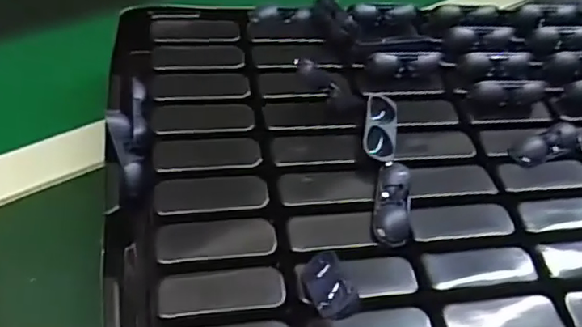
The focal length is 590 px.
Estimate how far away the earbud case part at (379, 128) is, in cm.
38.2
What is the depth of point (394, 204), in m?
0.339
